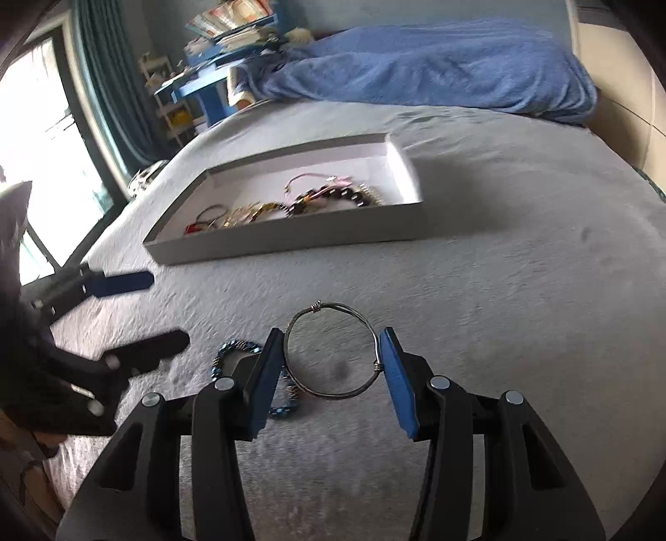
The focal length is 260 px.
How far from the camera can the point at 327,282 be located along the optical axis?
7.68 inches

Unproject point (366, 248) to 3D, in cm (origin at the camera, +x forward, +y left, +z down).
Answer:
(21.2, -3.1, -2.1)

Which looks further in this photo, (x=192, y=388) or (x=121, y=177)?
(x=121, y=177)

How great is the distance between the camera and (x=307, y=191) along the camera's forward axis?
0.299m

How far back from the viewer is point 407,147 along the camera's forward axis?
0.354m

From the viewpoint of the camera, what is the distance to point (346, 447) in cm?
11.3

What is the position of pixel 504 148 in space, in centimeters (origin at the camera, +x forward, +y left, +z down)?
(32.6, -30.1, -21.5)

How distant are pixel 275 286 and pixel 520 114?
2.802 ft

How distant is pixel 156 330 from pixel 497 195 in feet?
1.244

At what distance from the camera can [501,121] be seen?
0.445 meters

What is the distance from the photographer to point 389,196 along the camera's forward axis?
0.850 ft

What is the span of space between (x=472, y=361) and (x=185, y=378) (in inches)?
7.72

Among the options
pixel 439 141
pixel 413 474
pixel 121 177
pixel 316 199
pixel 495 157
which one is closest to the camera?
pixel 413 474

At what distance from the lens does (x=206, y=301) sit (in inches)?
8.07

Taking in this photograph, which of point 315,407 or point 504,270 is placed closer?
point 315,407

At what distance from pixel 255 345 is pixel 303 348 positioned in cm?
3.4

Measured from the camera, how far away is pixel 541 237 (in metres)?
0.182

